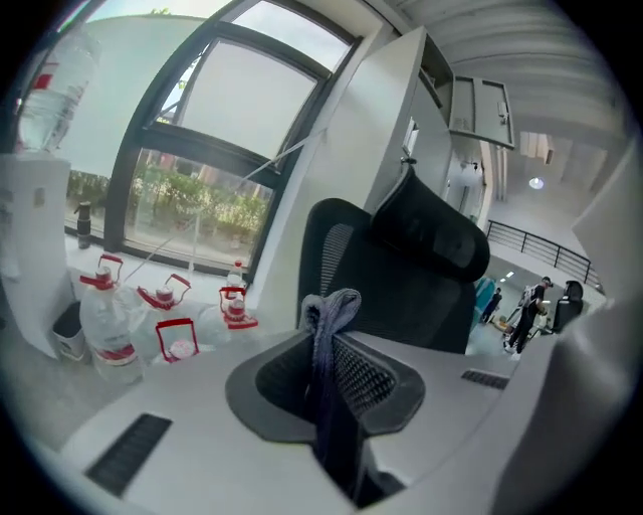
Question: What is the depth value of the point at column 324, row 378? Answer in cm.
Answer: 9.3 cm

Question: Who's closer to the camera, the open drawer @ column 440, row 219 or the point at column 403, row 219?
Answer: I can't see the open drawer here.

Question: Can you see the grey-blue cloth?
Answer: yes

